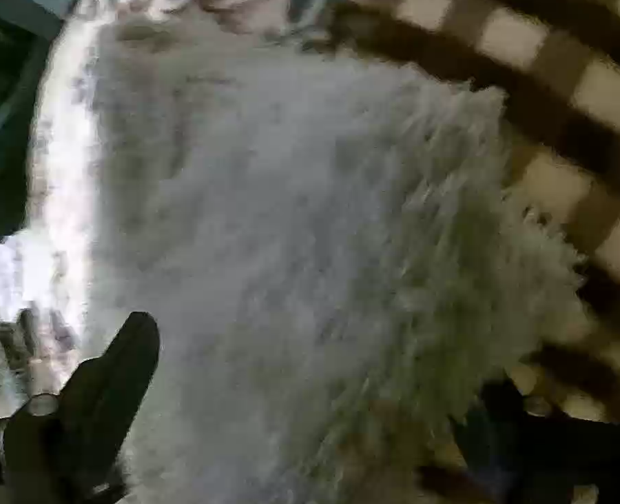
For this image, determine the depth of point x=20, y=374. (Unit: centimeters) ~69.3 cm.
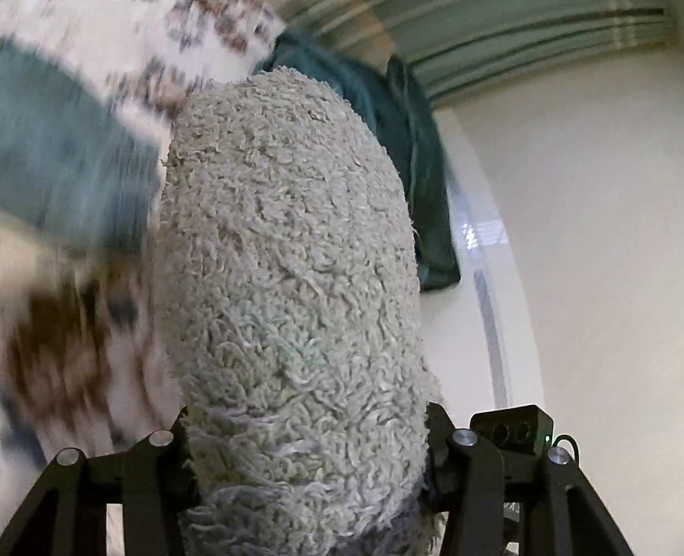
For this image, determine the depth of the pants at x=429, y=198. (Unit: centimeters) ~80.8 cm.
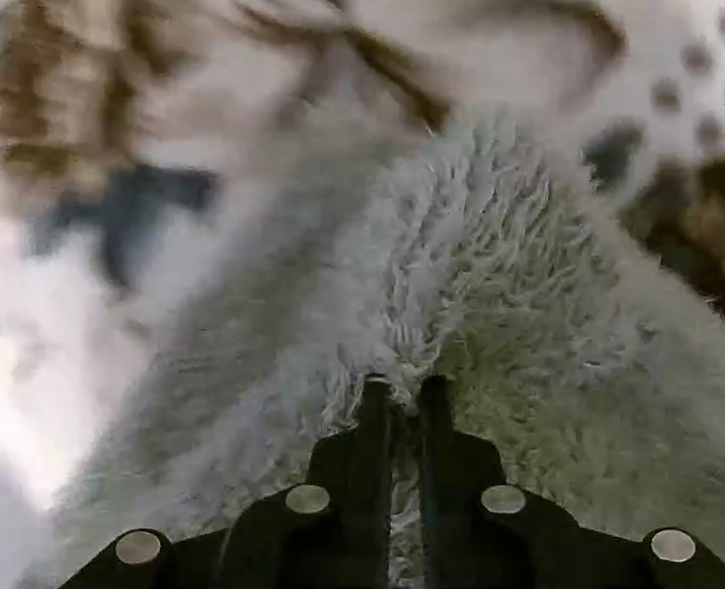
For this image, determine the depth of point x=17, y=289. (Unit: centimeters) ~24.9 cm.
